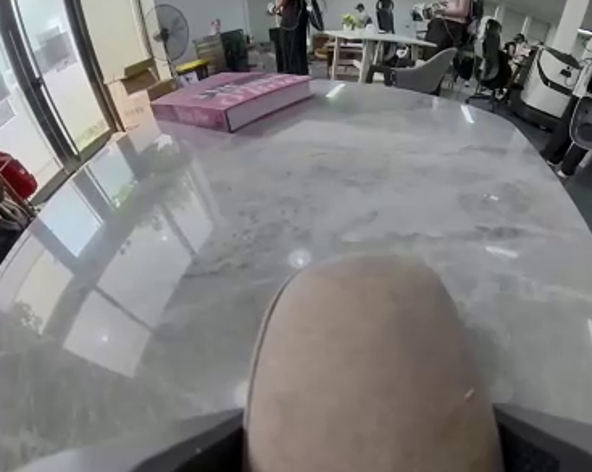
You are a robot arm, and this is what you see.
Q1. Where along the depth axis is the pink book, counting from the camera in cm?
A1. Estimated at 29.7 cm.

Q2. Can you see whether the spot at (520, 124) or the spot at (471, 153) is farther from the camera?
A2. the spot at (520, 124)

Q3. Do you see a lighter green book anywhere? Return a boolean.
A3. false

